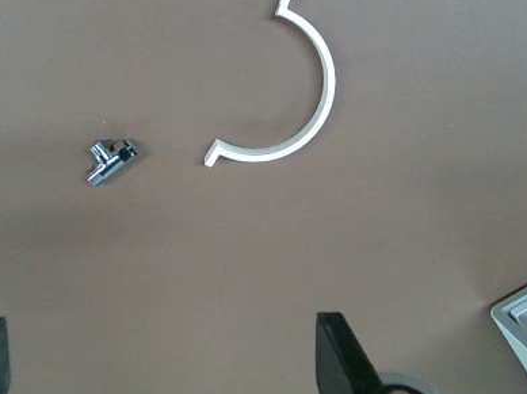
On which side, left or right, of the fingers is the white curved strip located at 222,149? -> right
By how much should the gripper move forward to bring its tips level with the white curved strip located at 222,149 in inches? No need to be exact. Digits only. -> 15
